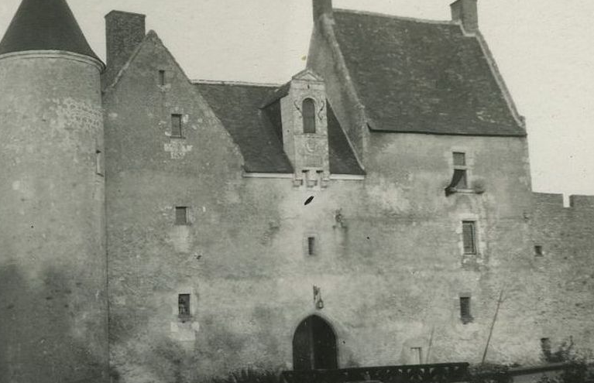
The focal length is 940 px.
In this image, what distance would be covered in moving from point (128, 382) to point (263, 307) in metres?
5.21

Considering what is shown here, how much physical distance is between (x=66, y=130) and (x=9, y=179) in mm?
2130

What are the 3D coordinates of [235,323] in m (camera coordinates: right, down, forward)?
(-1.99, 4.25, 30.14)

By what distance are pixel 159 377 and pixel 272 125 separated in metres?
10.3

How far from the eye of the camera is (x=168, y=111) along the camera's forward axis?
1185 inches

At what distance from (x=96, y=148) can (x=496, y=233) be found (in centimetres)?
1563

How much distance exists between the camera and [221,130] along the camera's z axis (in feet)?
102

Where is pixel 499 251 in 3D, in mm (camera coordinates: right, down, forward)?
(7519, 2213, 35355)

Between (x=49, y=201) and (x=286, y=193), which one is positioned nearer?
(x=49, y=201)

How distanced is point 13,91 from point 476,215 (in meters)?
17.4

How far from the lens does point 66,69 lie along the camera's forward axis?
27101mm

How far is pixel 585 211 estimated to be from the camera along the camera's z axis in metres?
37.7

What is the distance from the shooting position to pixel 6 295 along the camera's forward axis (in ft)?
84.3

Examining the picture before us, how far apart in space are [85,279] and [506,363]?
16.3 metres

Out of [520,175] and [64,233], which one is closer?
[64,233]

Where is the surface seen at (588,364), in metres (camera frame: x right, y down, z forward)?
(10.16, 6.05, 33.37)

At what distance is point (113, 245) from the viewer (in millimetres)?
28484

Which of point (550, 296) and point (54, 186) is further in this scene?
point (550, 296)

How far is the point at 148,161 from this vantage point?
2957cm

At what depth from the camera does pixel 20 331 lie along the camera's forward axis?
25.4m

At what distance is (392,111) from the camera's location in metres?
34.7
